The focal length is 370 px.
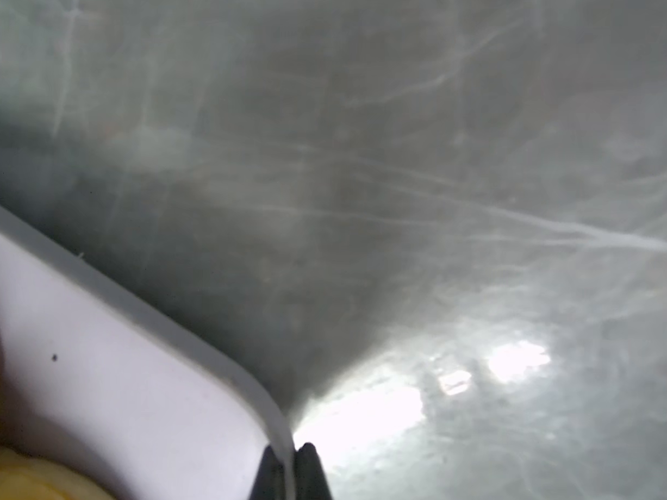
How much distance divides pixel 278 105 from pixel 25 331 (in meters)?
0.100

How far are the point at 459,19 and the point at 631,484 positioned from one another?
0.395 feet

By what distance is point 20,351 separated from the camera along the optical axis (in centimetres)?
10.2

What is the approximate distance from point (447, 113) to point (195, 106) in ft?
0.188

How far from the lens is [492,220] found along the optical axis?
0.294 feet

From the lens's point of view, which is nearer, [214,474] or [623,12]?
[623,12]

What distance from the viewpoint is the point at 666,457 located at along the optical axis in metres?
0.105

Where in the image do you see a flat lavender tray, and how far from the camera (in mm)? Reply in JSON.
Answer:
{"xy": [108, 369], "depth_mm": 102}

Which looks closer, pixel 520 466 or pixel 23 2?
pixel 23 2

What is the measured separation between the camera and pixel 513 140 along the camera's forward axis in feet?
0.277

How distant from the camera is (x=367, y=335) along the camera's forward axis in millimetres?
100

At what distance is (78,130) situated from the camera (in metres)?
0.088

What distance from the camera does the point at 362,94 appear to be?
0.083 metres

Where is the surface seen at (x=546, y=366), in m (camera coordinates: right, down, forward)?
(0.053, 0.027, 0.100)

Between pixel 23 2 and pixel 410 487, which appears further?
pixel 410 487

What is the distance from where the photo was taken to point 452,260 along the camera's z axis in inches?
3.66

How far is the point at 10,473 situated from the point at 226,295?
0.085 meters

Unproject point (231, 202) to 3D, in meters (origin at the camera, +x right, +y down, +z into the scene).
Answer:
(-0.026, -0.011, 0.092)
